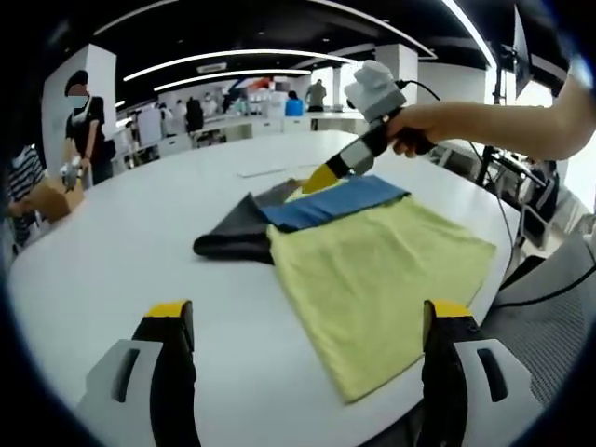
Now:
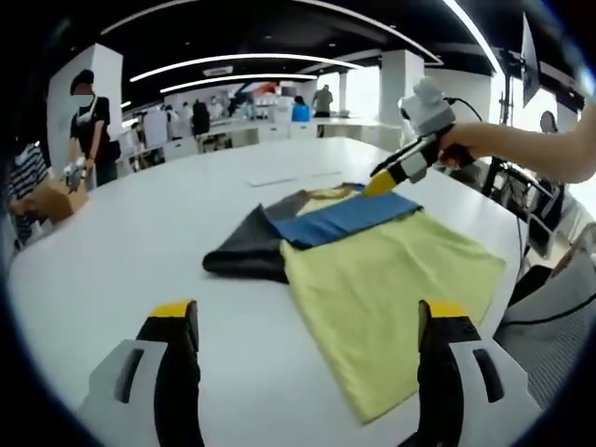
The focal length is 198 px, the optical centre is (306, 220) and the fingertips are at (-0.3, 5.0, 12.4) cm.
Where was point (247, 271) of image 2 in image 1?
[235, 253]
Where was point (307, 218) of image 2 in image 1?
[296, 204]
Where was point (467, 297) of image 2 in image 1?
[455, 280]
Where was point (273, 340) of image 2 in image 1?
[258, 318]
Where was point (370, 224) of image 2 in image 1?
[356, 209]
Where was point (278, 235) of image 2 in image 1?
[266, 220]
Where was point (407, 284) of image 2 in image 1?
[393, 266]
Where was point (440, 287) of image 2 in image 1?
[427, 270]
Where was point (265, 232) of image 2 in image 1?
[254, 218]
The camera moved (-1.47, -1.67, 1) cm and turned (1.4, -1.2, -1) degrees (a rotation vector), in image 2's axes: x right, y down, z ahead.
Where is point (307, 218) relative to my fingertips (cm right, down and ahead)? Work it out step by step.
In image 1: (296, 204)
Lens distortion: small
Corrected for the turn = (296, 204) rotated by (-1.4, 1.2, 1) degrees = (300, 209)
Parallax in y = 209 − 218 = -9 px, too small to triangulate
Depth by eye ≈ 35.9 cm
Right of the camera = (x − centre x) × depth ÷ focal length = (307 − 306) × 35.9 ÷ 198 = 0.2 cm
Down from the camera = (y − centre y) × depth ÷ focal length = (218 − 220) × 35.9 ÷ 198 = -0.4 cm
Offset = (right, down, depth) − fingertips = (0.2, -0.4, 35.9) − (-0.3, 5.0, 12.4) = (0.5, -5.4, 23.5) cm
Would closing now pinch that exact spot? no
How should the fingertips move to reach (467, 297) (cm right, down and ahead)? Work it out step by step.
In image 1: (455, 280)
Lens distortion: too large to triangulate
Depth by eye ≈ 19.5 cm
Right of the camera ≈ 22.8 cm
Down from the camera ≈ 11.0 cm
Offset = (right, down, depth) − fingertips = (22.8, 11.0, 19.5) − (-0.3, 5.0, 12.4) = (23.1, 6.0, 7.1) cm
Would closing now pinch that exact spot? no
